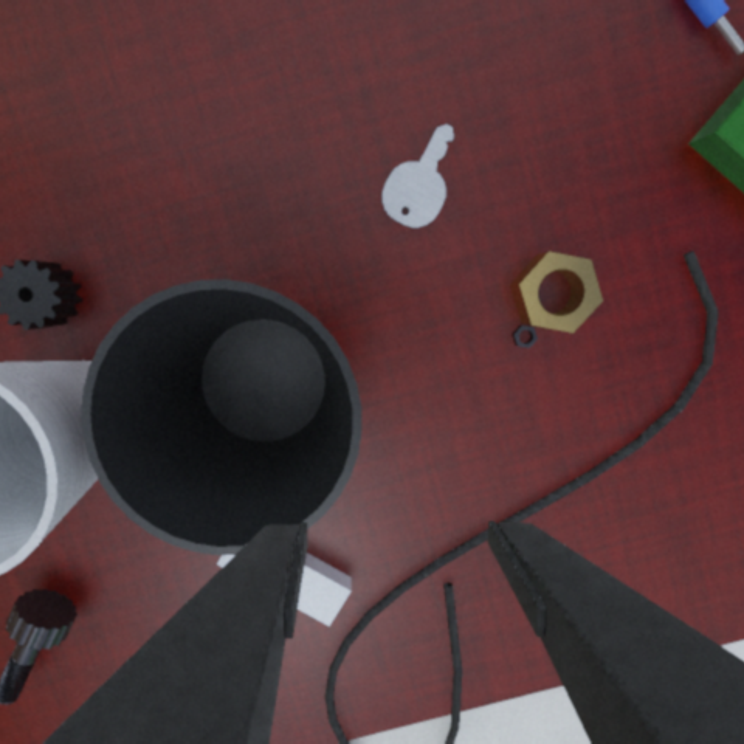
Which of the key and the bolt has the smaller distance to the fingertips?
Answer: key
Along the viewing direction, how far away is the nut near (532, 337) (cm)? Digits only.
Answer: 26.9
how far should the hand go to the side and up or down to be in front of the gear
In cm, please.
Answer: left by 14.6 and up by 4.9
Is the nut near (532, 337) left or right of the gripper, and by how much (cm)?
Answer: right by 7.4
